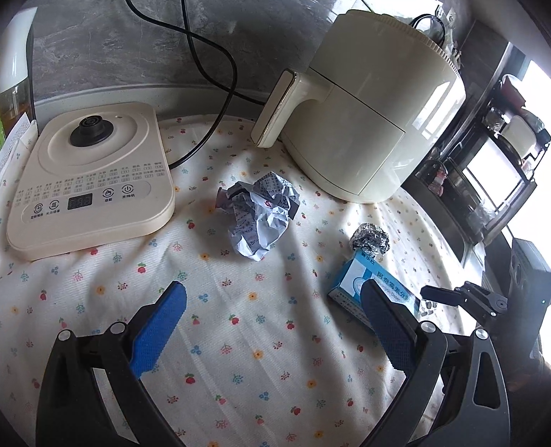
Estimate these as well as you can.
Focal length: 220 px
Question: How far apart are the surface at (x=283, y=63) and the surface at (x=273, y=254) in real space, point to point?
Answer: 33.3 centimetres

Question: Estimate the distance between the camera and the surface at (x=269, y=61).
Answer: 29.9 centimetres

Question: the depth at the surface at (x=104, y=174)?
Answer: 14.6 centimetres

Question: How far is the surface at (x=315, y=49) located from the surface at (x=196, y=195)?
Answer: 35.0 centimetres

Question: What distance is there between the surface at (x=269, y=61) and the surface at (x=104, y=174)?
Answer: 31.3 centimetres

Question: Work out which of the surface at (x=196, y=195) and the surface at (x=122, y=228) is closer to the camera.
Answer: the surface at (x=122, y=228)

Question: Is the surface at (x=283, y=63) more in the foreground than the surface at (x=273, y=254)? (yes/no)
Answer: no

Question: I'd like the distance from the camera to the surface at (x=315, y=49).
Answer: 31.0 centimetres

